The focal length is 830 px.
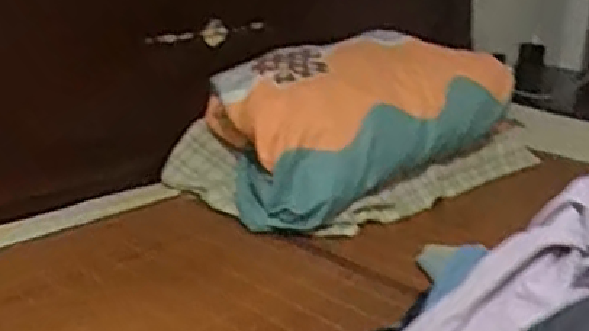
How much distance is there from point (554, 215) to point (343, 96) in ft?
2.36

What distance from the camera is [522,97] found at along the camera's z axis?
2.35 meters

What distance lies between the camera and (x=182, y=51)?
4.882ft

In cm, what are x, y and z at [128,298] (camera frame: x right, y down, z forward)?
(-21.6, 17.3, 107.0)

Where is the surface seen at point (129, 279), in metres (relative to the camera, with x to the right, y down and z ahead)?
(-0.224, 0.155, 1.116)

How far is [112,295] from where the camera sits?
3.500ft

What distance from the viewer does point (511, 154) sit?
5.380ft

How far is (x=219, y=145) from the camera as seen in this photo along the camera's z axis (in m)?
1.43

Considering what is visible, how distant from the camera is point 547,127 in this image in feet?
6.04

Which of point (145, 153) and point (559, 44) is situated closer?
point (145, 153)

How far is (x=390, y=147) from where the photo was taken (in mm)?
1333

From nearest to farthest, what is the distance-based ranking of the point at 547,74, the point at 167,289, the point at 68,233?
the point at 167,289 → the point at 68,233 → the point at 547,74

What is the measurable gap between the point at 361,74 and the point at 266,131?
18.0 centimetres

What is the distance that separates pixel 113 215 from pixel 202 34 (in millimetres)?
383

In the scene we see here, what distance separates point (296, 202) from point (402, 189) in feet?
0.77

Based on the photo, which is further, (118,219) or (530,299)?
(118,219)

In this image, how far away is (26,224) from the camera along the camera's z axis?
4.245ft

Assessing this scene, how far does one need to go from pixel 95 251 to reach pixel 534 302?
72.9 cm

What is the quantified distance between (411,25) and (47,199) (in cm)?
98.1

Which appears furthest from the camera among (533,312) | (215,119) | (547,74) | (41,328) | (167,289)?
(547,74)

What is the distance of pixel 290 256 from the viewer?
120.0 centimetres

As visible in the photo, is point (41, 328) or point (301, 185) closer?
point (41, 328)

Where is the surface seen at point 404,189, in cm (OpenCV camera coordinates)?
(18.6, 4.1, 141.4)
